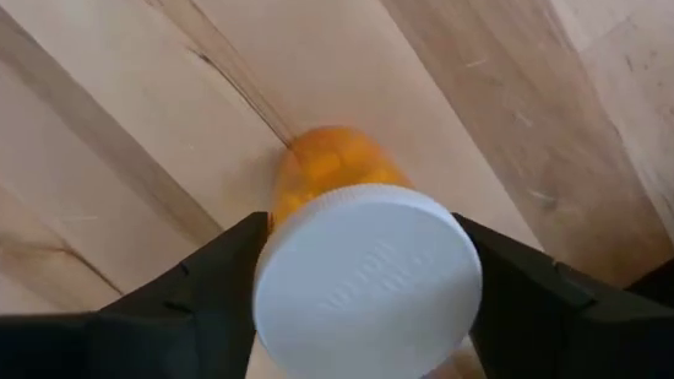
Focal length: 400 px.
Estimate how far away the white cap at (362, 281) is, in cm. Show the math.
True size ≈ 4.3 cm
Endpoints: (256, 281), (480, 281)
Apparent size = 480 − 256 = 224 px
Depth = focal length × true size / apparent size = 400 × 4.3 / 224 = 7.7 cm
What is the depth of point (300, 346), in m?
0.078
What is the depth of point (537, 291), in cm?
6.6
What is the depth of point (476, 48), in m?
0.128
